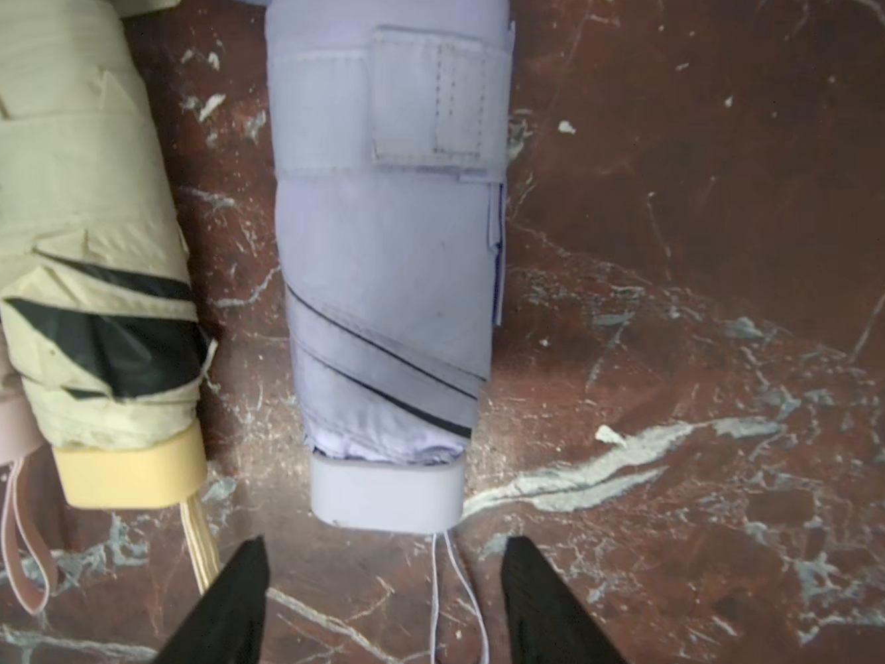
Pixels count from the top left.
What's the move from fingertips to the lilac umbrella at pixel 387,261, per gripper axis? It needs 0.0 cm right, 4.1 cm up and 5.8 cm forward.
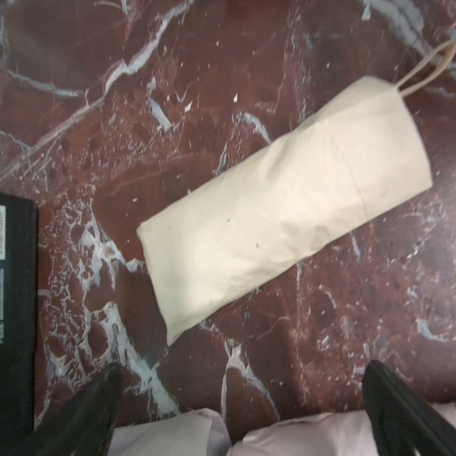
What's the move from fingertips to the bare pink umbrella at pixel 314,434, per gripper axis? It needs 3.7 cm right, 6.2 cm down and 1.0 cm forward.
